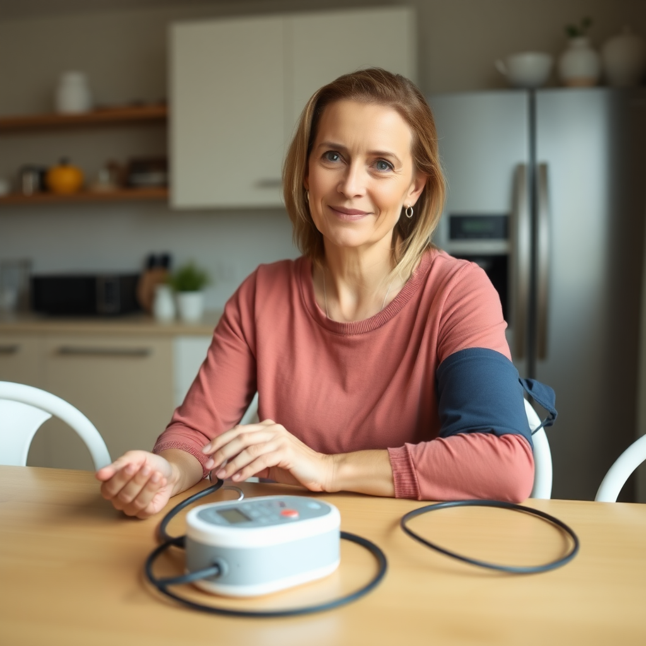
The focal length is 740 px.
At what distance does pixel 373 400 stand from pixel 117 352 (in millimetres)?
1978

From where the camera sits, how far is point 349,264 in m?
1.37

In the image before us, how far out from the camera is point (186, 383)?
9.86 feet

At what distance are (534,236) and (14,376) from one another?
220 centimetres

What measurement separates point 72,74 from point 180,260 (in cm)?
99

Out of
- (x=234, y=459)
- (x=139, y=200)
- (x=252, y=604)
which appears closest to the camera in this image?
(x=252, y=604)

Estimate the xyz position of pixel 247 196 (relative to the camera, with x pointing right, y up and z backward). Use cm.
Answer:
(-32, 54, -313)

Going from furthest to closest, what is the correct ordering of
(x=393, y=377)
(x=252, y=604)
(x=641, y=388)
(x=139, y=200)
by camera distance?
1. (x=139, y=200)
2. (x=641, y=388)
3. (x=393, y=377)
4. (x=252, y=604)

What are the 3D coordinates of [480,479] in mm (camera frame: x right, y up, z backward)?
(205, -204, -962)

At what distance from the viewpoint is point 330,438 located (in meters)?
1.27

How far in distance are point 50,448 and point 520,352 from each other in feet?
6.47

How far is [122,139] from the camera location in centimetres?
361

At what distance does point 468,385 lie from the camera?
1069mm

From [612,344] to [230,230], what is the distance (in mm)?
1789

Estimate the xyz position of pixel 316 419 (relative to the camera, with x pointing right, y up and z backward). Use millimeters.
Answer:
(-11, -167, -1279)

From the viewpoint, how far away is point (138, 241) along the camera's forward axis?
3646 millimetres

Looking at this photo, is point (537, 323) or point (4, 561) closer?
point (4, 561)

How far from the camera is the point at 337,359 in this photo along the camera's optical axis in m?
1.30

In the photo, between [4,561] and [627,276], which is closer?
[4,561]

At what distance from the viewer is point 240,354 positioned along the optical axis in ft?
4.47

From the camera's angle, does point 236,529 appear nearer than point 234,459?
Yes

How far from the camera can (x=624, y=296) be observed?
2.80 meters

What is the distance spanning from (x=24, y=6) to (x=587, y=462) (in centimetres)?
327
